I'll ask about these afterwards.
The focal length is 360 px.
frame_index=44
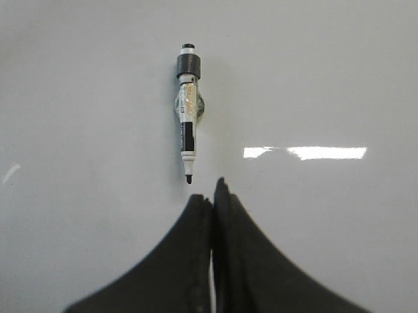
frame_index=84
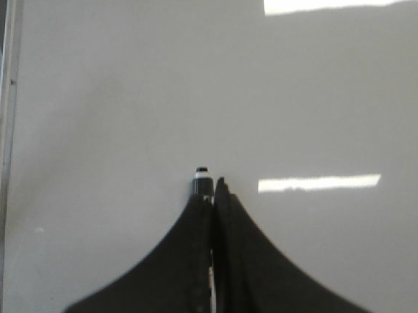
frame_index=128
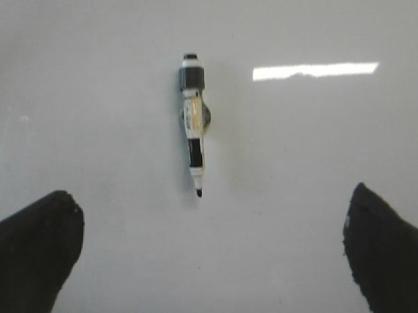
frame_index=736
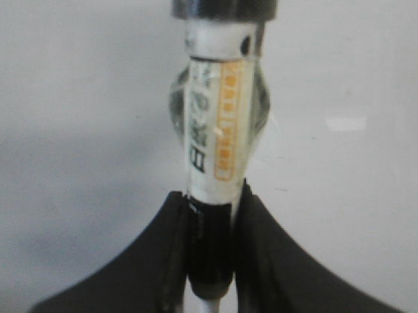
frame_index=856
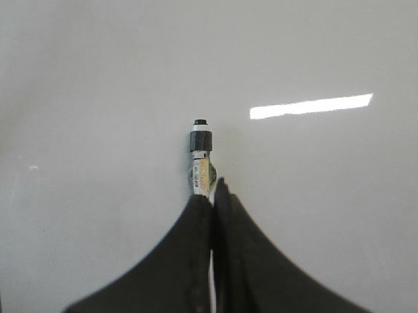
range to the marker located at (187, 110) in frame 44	0.346 m
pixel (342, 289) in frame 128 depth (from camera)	0.375 m
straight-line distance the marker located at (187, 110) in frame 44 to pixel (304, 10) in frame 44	0.169 m
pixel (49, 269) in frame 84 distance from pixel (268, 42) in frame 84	0.378 m
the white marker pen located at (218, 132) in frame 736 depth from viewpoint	0.088 m
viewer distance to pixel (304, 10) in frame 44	0.376 m
